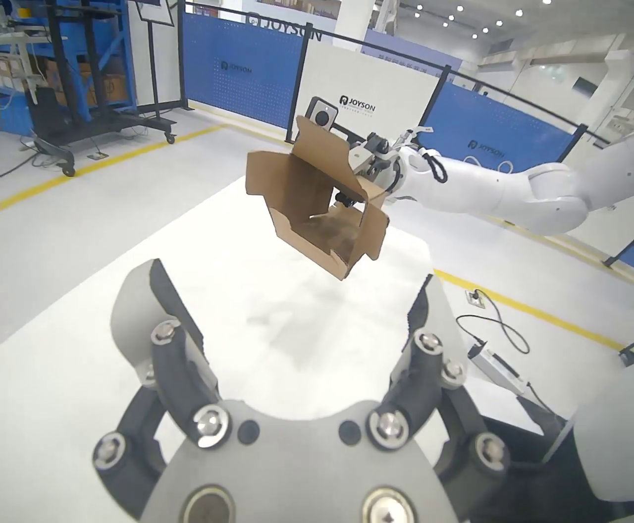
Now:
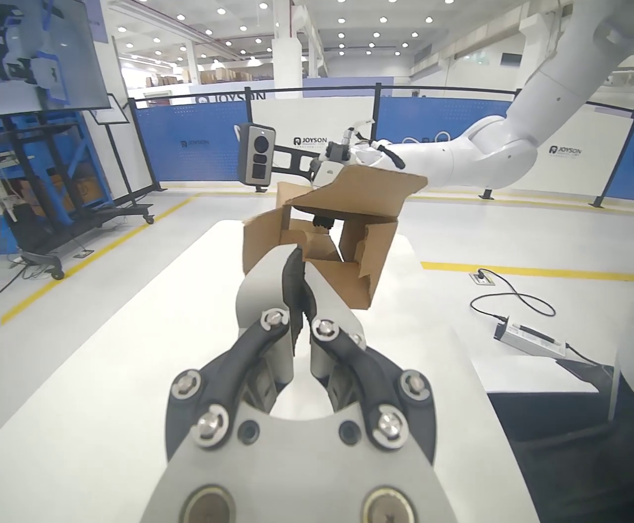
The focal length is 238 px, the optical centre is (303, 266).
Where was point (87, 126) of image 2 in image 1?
[129, 19]
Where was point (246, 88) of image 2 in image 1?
[308, 24]
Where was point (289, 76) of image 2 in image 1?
[354, 21]
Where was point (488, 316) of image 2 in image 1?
[468, 335]
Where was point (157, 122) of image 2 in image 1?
[200, 32]
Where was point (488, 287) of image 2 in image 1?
[478, 308]
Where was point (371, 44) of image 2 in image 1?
[451, 17]
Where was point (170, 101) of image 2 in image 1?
[219, 13]
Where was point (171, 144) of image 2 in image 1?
[209, 62]
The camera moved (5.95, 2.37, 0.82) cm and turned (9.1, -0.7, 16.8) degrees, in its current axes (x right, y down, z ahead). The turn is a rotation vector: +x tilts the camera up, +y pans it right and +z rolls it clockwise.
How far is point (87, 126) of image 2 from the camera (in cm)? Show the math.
Same point in image 1: (129, 19)
Lens distortion: too large to triangulate
Depth by eye ≈ 228.6 cm
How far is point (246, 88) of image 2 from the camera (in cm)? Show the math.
Same point in image 1: (308, 24)
Lens distortion: too large to triangulate
Depth by eye ≈ 256.7 cm
